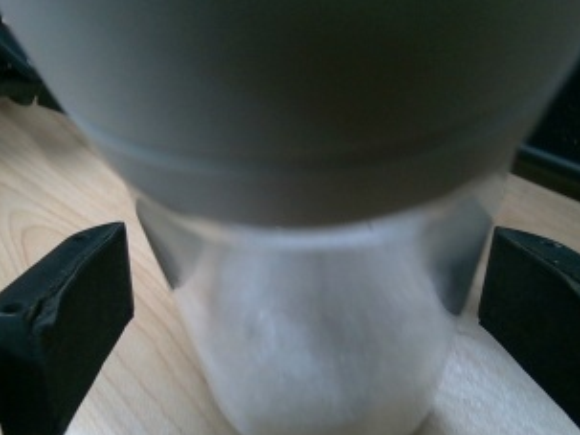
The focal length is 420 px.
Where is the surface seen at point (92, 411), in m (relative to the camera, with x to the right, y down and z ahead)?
(-0.038, 0.037, 0.077)

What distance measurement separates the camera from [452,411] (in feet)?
0.249

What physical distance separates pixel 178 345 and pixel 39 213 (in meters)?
0.058

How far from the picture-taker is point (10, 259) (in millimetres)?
100

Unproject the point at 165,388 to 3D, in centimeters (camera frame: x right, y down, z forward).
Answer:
(-2.4, 3.3, 8.0)

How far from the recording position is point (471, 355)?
0.081 meters

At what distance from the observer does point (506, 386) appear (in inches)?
3.03

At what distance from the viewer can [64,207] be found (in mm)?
110

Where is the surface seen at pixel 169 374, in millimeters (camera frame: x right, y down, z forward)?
(-24, 31, 81)

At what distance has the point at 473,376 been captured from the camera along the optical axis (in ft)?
0.261

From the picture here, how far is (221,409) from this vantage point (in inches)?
2.92

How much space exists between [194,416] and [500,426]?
0.178 ft

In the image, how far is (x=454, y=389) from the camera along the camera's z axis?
0.078 metres

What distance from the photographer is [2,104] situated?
0.465ft
